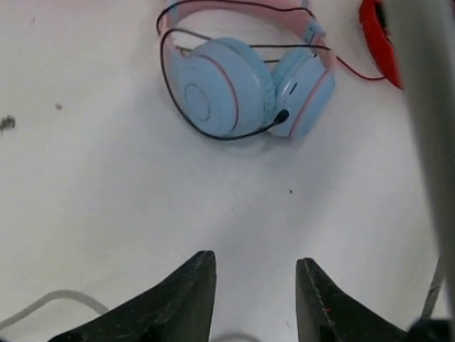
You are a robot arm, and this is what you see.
**Question:** Going 500 mm along the direction the fingers point: short of the headphones located at x=224, y=90 still? Answer yes or no.
**Answer:** No.

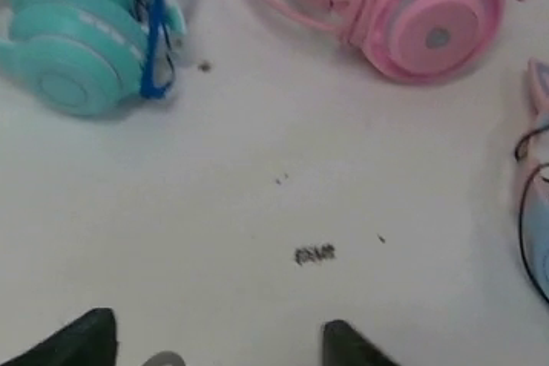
**Question:** Going 600 mm along the direction the fingers point: short of the headphones located at x=420, y=13 still? Answer yes or no.
**Answer:** No.

